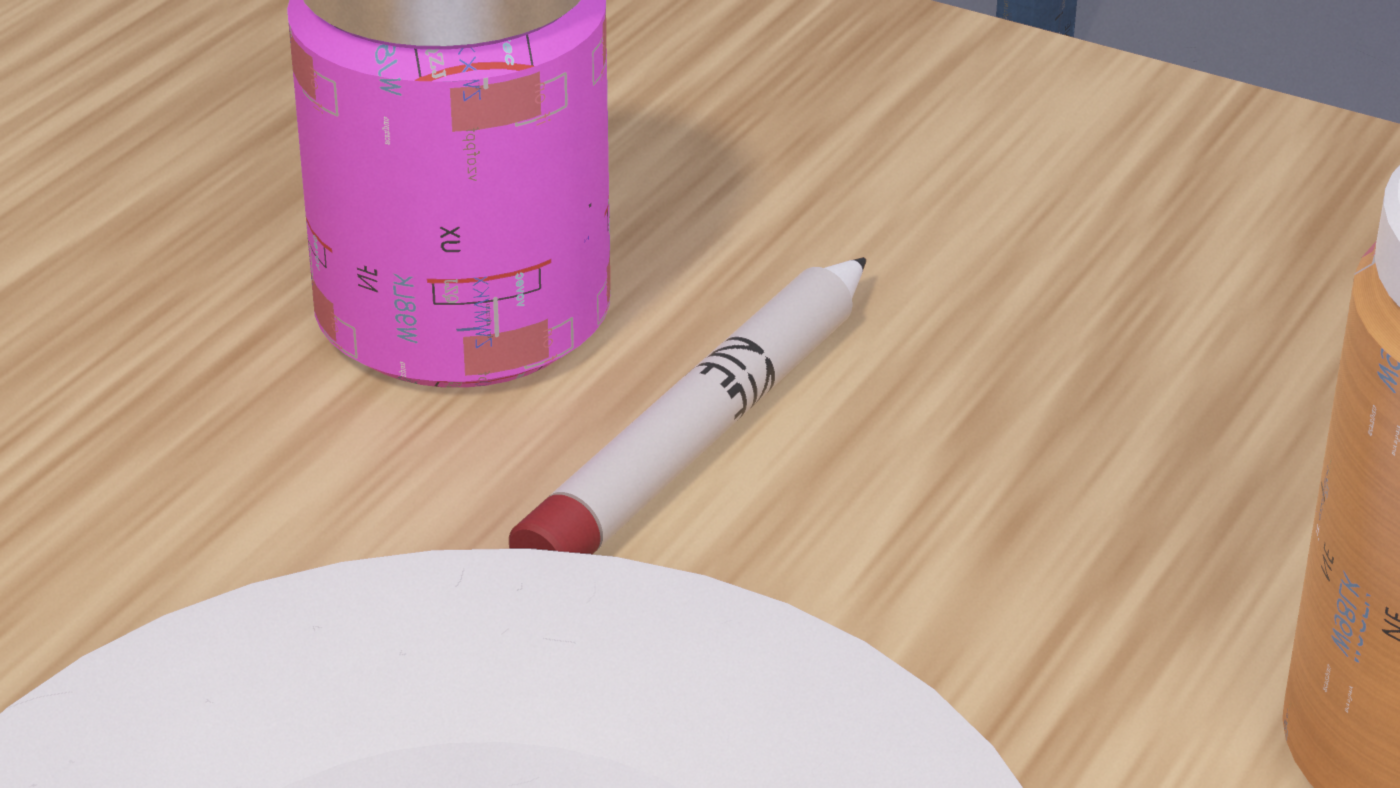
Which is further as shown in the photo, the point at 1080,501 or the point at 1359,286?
the point at 1080,501

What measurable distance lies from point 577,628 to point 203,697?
0.074 m

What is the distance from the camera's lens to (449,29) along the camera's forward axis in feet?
1.951

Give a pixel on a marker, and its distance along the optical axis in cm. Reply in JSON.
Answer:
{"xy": [691, 415], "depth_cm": 62.0}

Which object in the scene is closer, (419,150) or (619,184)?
(419,150)

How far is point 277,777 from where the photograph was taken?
21.21 inches

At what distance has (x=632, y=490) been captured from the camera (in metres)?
0.602

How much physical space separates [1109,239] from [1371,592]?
216 millimetres

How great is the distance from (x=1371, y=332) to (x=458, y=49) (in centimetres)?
21.2

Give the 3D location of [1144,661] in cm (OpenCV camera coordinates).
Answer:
(9.0, 5.4, 57.5)

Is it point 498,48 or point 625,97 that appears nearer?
point 498,48

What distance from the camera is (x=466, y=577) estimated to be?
57.3cm

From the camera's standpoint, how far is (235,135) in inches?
29.32

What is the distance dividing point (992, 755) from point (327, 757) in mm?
127

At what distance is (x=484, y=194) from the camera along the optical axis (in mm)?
616

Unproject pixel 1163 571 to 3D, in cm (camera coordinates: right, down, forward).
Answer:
(9.8, 3.7, 59.8)

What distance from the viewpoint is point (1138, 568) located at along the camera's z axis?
1.966 feet

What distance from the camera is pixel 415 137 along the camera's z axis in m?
0.607
